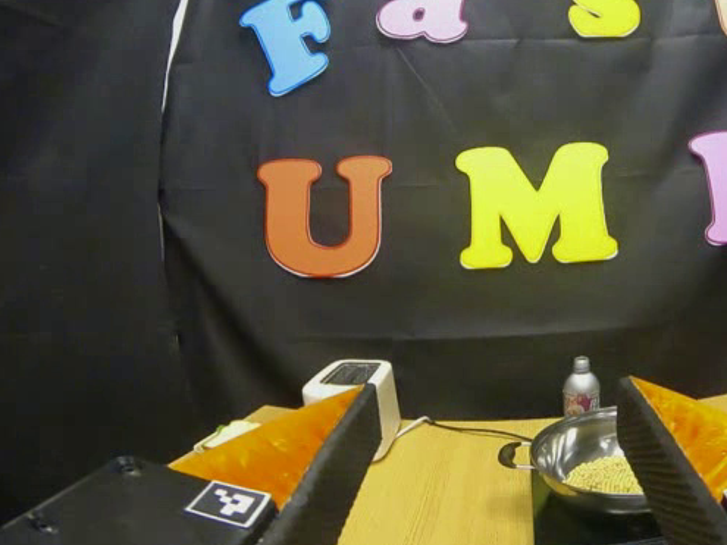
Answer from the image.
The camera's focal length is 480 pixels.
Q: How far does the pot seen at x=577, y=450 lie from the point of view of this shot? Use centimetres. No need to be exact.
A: 52 centimetres.
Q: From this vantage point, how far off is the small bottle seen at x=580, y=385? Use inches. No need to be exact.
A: 26 inches.
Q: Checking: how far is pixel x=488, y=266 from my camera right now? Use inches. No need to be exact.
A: 38 inches.
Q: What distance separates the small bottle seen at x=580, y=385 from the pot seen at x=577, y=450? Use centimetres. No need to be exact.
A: 17 centimetres.
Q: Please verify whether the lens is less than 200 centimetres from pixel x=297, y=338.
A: Yes.
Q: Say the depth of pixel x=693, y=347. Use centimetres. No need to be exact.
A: 83 centimetres.
